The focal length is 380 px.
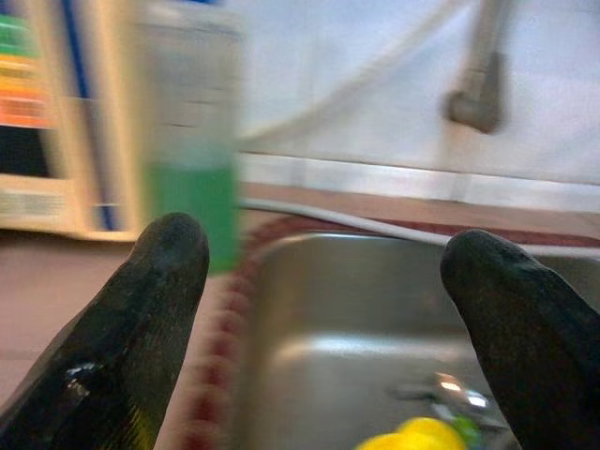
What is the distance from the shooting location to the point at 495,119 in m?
0.335

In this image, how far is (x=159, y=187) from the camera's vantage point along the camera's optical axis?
0.800 feet

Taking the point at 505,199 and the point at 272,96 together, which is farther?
the point at 505,199

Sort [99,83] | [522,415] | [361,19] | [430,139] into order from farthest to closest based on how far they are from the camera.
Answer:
1. [430,139]
2. [361,19]
3. [99,83]
4. [522,415]

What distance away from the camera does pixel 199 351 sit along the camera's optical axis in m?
0.213

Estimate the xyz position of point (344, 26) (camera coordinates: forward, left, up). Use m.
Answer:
(0.363, -0.040, 0.193)

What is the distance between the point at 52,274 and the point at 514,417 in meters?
0.282

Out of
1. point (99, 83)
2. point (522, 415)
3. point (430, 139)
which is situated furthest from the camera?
point (430, 139)

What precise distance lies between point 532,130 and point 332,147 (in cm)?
22.2

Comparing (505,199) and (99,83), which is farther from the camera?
(505,199)

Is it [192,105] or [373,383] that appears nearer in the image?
[192,105]

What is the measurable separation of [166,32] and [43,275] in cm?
18.1

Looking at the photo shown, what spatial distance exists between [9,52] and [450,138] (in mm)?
385

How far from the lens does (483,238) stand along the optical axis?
0.298 ft

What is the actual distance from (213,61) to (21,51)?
106 millimetres

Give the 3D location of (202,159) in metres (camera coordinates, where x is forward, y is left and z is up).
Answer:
(0.232, 0.062, 0.041)

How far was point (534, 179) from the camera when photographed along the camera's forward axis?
43.9cm

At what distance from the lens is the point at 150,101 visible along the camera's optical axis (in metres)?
0.220

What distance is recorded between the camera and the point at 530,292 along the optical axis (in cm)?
7.1

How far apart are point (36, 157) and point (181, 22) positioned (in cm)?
12.7

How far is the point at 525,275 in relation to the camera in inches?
2.93

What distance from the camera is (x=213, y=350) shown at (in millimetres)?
216

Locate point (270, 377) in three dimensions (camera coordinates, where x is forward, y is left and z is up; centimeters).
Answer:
(35.1, 3.1, -14.2)
